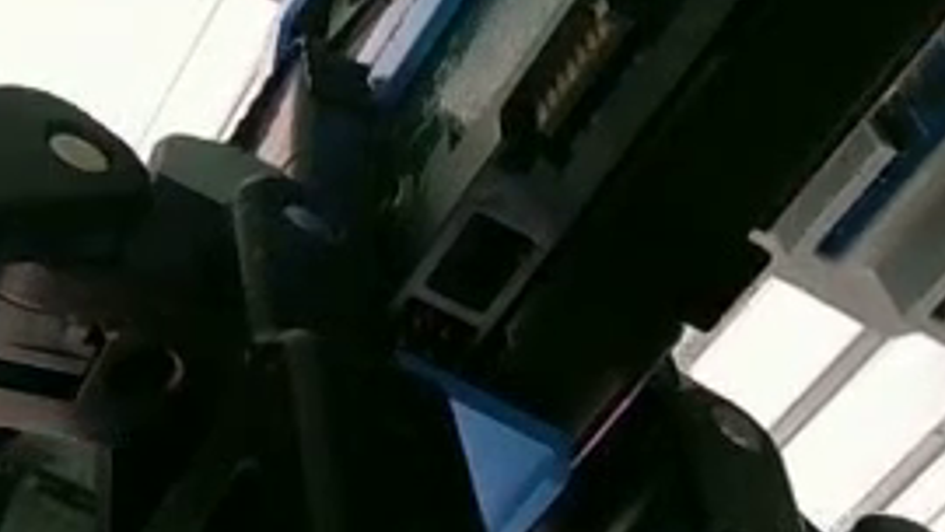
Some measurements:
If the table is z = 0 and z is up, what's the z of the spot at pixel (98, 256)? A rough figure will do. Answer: Approx. 23 cm
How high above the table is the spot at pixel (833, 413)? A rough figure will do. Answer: Approx. 0 cm
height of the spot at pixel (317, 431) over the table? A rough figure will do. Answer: Approx. 25 cm
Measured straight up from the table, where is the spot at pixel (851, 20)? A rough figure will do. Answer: Approx. 22 cm
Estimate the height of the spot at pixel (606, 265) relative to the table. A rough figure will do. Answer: Approx. 22 cm
